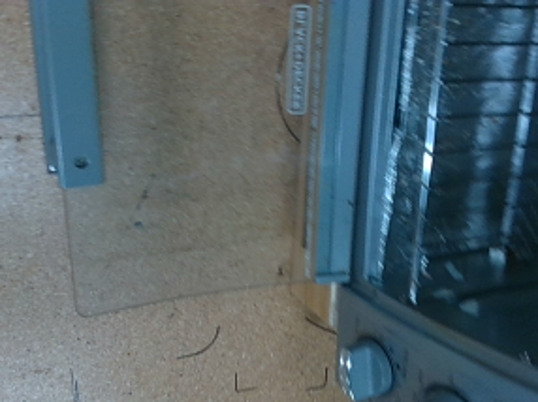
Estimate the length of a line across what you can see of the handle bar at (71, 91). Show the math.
True size ≈ 3.1 cm
Edges: (37, 95), (95, 90)
Size in pixels = sqrt((95 - 37)^2 + (95 - 90)^2) = 58 px
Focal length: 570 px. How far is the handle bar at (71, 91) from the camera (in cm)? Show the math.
Depth = focal length * true size / size in pixels = 570 * 3.1 / 58 = 30.5 cm
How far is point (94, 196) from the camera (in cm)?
37.7
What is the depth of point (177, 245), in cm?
40.9
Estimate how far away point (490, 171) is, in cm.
37.9
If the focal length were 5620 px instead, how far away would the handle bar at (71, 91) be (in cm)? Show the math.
Depth = focal length * true size / size in pixels = 5620 * 3.1 / 58 = 300.4 cm
